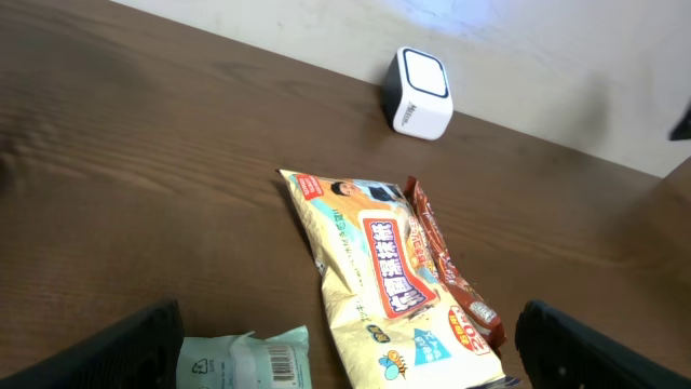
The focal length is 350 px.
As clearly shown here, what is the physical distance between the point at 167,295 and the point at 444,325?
0.189 metres

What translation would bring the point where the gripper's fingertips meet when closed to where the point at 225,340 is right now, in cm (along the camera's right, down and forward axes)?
(-7.3, 5.5, 11.6)

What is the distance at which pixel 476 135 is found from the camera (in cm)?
62.0

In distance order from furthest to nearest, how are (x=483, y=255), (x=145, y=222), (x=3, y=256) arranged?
(x=483, y=255) → (x=145, y=222) → (x=3, y=256)

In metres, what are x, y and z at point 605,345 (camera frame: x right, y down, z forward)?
(0.050, 0.029, 0.067)

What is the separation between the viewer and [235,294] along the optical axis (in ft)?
0.806

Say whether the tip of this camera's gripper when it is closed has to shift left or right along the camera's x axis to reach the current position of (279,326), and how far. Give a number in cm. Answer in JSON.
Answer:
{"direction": "left", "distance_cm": 4.6}

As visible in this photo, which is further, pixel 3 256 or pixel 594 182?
pixel 594 182

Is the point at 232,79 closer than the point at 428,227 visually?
No

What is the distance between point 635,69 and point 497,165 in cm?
36.4

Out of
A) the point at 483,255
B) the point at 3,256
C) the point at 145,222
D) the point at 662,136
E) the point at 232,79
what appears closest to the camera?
the point at 3,256

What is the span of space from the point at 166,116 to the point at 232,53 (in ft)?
0.623

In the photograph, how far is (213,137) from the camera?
35.3 centimetres

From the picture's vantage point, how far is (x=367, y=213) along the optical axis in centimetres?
29.0

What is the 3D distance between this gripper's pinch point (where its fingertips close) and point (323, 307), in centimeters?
17.8

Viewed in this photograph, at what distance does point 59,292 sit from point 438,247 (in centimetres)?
27.5

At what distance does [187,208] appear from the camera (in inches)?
11.07

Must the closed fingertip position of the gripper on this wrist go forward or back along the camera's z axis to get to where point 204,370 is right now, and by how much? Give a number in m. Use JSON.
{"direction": "forward", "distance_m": 0.089}

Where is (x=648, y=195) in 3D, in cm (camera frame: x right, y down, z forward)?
(65.7, 0.1, 75.9)

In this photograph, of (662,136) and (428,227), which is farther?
(662,136)

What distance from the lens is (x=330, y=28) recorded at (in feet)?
1.755

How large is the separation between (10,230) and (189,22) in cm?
39.6

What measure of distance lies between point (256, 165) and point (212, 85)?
5.59 inches

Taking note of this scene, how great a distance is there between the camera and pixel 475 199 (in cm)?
46.3

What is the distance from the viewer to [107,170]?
10.88 inches

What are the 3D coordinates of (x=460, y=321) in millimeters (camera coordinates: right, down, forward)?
(83, 94, 259)

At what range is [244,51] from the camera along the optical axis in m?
0.510
